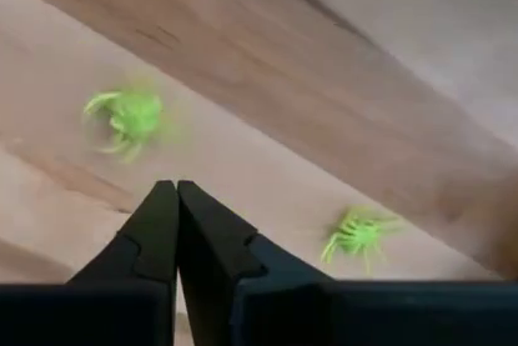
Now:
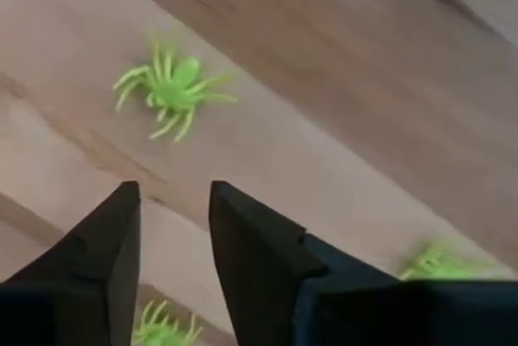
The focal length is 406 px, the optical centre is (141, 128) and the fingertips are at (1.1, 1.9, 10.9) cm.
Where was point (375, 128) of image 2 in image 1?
[297, 123]
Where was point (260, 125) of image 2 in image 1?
[208, 133]
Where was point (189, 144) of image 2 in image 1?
[150, 156]
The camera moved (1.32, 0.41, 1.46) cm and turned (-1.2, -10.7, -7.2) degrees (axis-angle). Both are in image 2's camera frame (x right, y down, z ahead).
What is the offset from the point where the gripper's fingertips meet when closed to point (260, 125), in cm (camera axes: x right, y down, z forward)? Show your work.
Match in image 1: (208, 133)
Lens distortion: small
Without the rotation = (208, 133) rotated by (1.2, 10.7, 7.2) degrees = (288, 138)
Shift in x = 288 - 260 = 28 px
Pixels from centre = 288 - 141 = 147 px
Depth = (focal length * move right - pixels from centre * move ahead) / shift = (406 * 1.32 - 147 * 1.46) / 28 = (535.92 - 214.62) / 28 = 321.3 / 28 = 11.5 cm
Right of the camera = (x - centre x) * depth / focal length = (260 - 141) * 11.5 / 406 = 3.4 cm
Down from the camera = (y - centre y) * depth / focal length = (125 - 128) * 11.5 / 406 = -0.1 cm
From the fingertips = (right, down, depth) - fingertips = (3.4, -0.1, 11.5) - (1.1, 1.9, 10.9) = (2.3, -2.0, 0.6) cm
Between the fingers? maybe
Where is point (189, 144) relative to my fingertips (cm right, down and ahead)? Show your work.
Match in image 1: (150, 156)
Lens distortion: small
Without the rotation = (150, 156) rotated by (1.2, 10.7, 7.2) degrees = (224, 154)
Shift in x = 224 - 189 = 35 px
Pixels from centre = 224 - 141 = 83 px
Depth = (focal length * move right - pixels from centre * move ahead) / shift = (406 * 1.32 - 83 * 1.46) / 35 = (535.92 - 121.18) / 35 = 414.74 / 35 = 11.8 cm
Right of the camera = (x - centre x) * depth / focal length = (189 - 141) * 11.8 / 406 = 1.4 cm
Down from the camera = (y - centre y) * depth / focal length = (144 - 128) * 11.8 / 406 = 0.5 cm
From the fingertips = (right, down, depth) - fingertips = (1.4, 0.5, 11.8) - (1.1, 1.9, 10.9) = (0.3, -1.4, 0.9) cm
Between the fingers? maybe
